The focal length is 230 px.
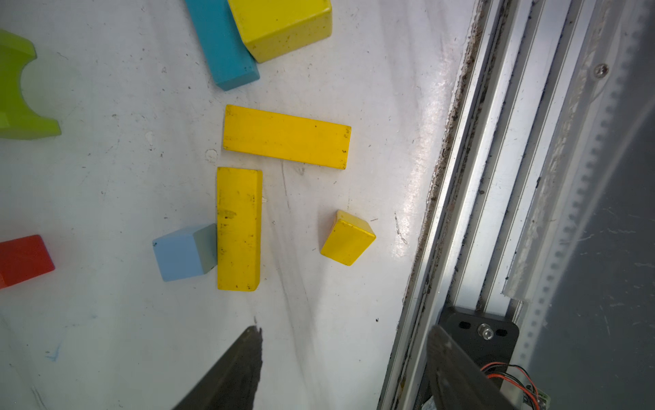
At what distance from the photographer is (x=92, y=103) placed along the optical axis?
168 millimetres

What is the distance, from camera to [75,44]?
0.529 feet

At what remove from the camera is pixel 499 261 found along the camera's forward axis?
205 mm

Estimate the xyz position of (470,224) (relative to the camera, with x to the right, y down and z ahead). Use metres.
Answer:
(0.115, 0.015, 0.200)

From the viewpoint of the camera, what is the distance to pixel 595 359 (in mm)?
217

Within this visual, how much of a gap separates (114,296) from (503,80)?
35.6cm

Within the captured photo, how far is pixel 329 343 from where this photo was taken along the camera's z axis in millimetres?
207

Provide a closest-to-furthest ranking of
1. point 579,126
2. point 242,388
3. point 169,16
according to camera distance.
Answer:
point 242,388 < point 169,16 < point 579,126

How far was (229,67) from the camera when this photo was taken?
155 mm

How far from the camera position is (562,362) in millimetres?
216

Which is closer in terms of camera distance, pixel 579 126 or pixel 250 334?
pixel 250 334

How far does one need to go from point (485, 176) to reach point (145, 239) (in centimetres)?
28.3

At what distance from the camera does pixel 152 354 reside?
0.657 feet

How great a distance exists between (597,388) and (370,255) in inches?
10.28

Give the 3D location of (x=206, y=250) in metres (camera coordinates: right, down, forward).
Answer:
(-0.096, 0.030, 0.167)

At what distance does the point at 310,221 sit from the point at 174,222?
0.359 feet

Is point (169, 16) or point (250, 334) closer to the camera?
point (250, 334)
